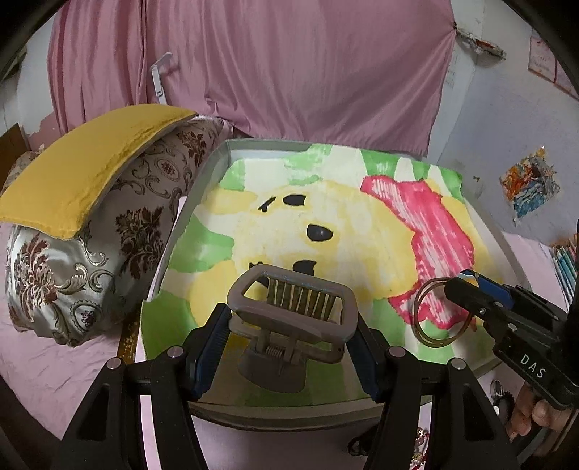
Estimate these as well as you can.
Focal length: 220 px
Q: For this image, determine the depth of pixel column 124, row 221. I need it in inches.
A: I'd estimate 13.3 in.
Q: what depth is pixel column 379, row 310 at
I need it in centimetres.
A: The depth is 14.5 cm.
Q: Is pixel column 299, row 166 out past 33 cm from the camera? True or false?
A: False.
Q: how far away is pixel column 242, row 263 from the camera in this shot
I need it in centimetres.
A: Close to 15.9 cm.
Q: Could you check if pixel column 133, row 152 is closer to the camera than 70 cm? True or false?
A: True.
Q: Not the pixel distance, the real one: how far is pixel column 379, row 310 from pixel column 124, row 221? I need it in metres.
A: Around 0.429 m.
